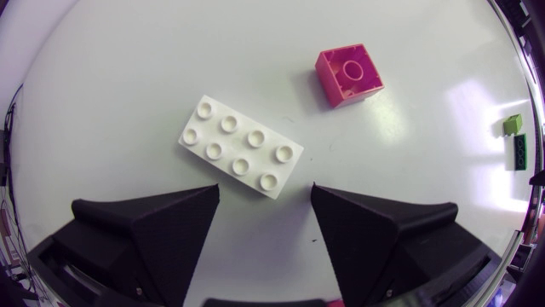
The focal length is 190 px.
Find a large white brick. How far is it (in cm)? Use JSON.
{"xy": [241, 147], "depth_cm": 10.0}
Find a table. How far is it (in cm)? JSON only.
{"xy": [119, 77], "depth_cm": 13.1}
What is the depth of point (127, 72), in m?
0.13
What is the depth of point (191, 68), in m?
0.13
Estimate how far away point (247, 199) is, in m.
0.12
